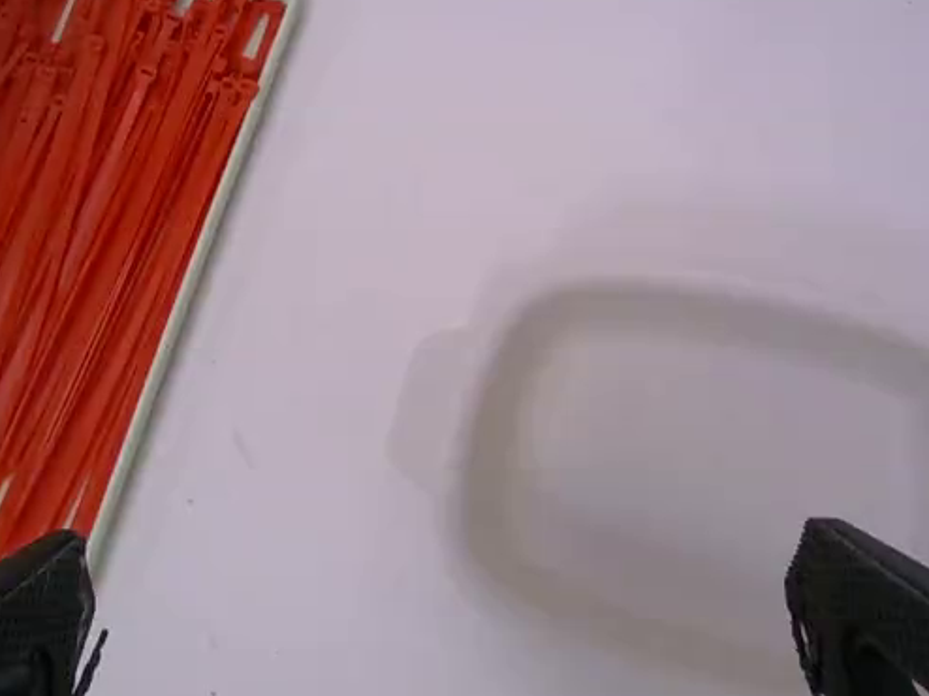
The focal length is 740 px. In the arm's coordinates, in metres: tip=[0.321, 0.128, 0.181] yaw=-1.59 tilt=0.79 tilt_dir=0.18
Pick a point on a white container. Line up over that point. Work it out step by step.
White container: at (723, 439)
Going straight down, the gripper lands at: (556, 545)
Gap right in the image: about 0.068 m
Gap up in the image: about 0.039 m
Image right, in the arm's axes = (cos(yaw), sin(yaw)) = (cos(-1.59), sin(-1.59)) = (-0.019, -1.000)
Image up, in the arm's axes = (-sin(yaw), cos(yaw)) = (1.000, -0.019)
Move = gap right * image right + gap up * image up = 0.068 * (-0.019, -1.000) + 0.039 * (1.000, -0.019) = (0.038, -0.069) m
Target = tip + move = (0.321, 0.128) + (0.038, -0.069) = (0.359, 0.059) m
Length of the move = sqrt(0.038^2 + (-0.069)^2) = 0.079 m
Already lined up (within 0.02 m)? 0.079 >= 0.02, so no
